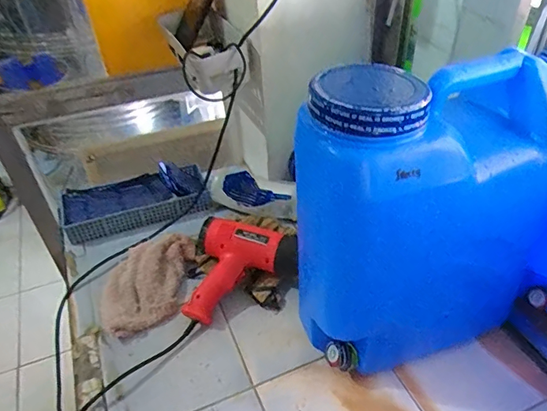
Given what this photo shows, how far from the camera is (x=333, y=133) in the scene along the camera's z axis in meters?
0.434

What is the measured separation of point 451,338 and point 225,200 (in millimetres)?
525

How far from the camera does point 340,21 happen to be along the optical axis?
0.879 meters

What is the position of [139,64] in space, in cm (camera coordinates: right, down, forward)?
(-30.1, -31.8, 107.7)

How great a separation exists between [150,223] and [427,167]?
647 millimetres

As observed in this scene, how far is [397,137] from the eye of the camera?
41.9 centimetres

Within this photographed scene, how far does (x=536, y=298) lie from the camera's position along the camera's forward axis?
65.7 cm

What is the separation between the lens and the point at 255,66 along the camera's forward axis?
0.834 meters

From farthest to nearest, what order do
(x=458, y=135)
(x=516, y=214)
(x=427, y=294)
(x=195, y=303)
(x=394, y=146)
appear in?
1. (x=195, y=303)
2. (x=427, y=294)
3. (x=516, y=214)
4. (x=458, y=135)
5. (x=394, y=146)

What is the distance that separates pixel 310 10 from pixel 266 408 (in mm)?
646

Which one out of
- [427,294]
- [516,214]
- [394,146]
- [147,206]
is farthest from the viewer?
[147,206]

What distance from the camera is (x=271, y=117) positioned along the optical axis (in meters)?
0.936

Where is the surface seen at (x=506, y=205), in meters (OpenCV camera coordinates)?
(0.265, 0.000, 0.496)

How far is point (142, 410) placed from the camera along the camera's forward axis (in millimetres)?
641

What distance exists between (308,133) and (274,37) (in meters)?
0.385

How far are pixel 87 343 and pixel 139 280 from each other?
0.418 ft

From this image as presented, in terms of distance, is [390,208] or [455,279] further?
[455,279]

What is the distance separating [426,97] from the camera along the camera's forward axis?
42.8 cm

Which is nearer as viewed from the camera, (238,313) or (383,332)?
(383,332)

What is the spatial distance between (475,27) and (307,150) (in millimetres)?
386

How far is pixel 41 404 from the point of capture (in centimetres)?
151.0

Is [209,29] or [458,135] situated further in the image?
[209,29]

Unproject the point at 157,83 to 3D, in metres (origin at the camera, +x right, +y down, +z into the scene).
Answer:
(-0.268, -0.282, 1.096)
